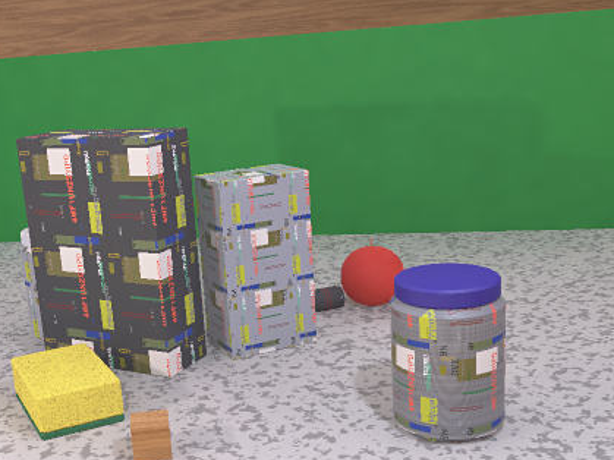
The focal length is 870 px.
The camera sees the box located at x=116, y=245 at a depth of thirty-two inches.
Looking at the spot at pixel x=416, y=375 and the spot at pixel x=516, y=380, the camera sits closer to the spot at pixel x=416, y=375.
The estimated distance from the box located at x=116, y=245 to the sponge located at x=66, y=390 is six inches.
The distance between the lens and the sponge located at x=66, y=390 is twenty-seven inches.
